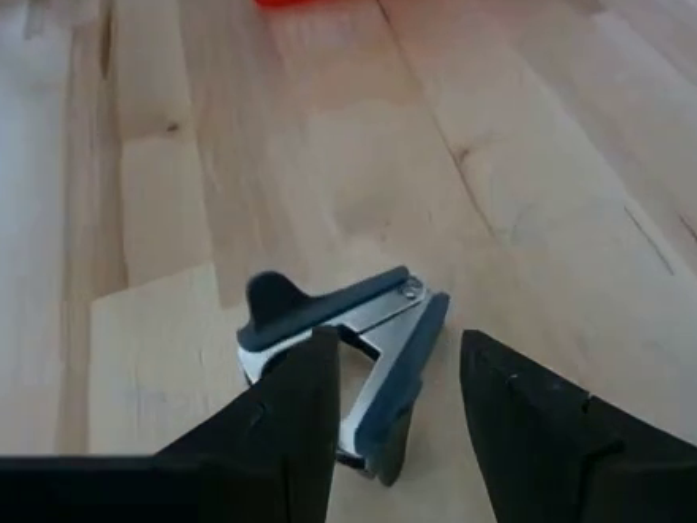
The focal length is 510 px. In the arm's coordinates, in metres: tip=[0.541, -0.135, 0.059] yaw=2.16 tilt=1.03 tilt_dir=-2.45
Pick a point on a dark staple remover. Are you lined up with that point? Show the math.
Dark staple remover: pixel (335, 313)
Where the gripper would land, going straight down: (410, 393)
Error right in the image ≈ -0.019 m
Error up in the image ≈ 0.022 m
Image right, in the arm's axes = (cos(yaw), sin(yaw)) = (cos(2.16), sin(2.16)) = (-0.556, 0.831)
Image up, in the arm's axes = (-sin(yaw), cos(yaw)) = (-0.831, -0.556)
Move = error right × image right + error up × image up = -0.019 × (-0.556, 0.831) + 0.022 × (-0.831, -0.556) = (-0.008, -0.028) m
New position = tip + move = (0.541, -0.135) + (-0.008, -0.028) = (0.533, -0.163) m
Distance to move = √((-0.008)² + (-0.028)²) = 0.029 m
Lined up (within 0.02 m)? 0.029 ≥ 0.02, so no
